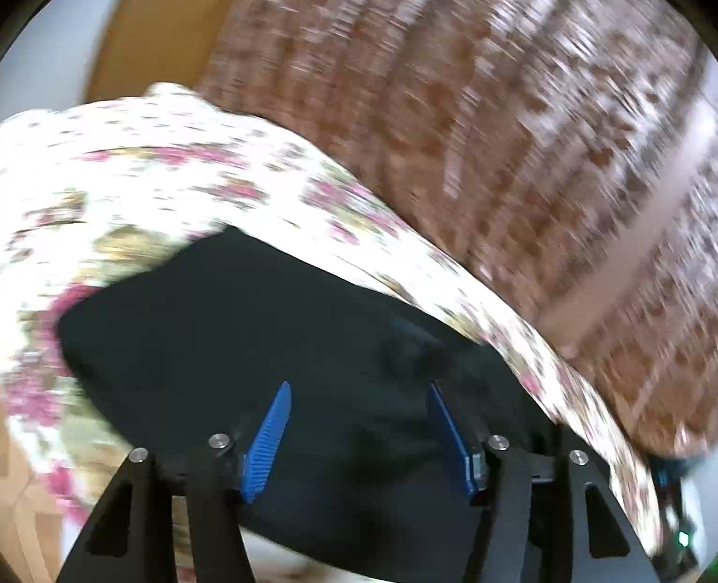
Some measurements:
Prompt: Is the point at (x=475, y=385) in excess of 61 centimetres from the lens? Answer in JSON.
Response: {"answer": false}

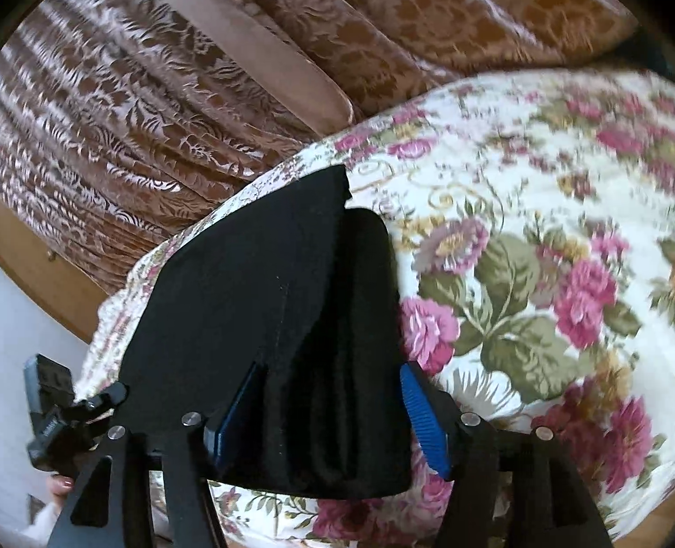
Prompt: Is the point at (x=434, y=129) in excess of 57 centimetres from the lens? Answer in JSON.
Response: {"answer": false}

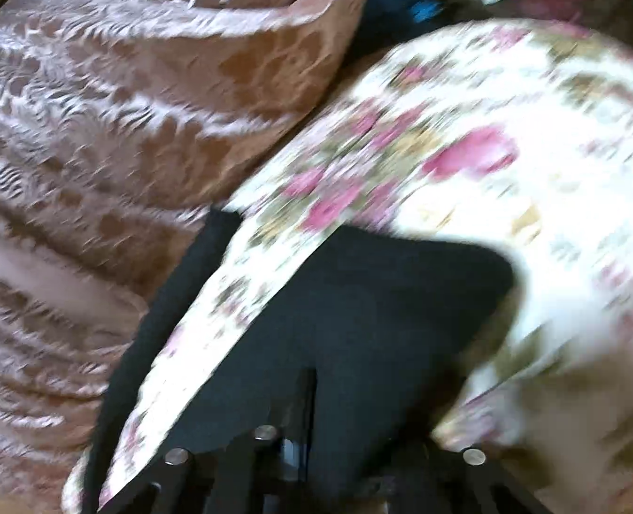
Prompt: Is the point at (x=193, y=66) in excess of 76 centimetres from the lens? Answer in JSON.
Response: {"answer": false}

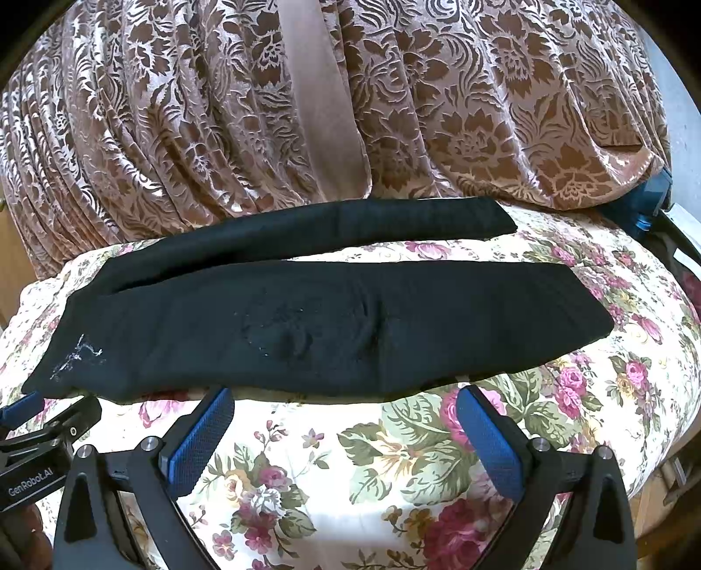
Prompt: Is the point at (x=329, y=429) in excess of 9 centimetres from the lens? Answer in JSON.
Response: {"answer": true}

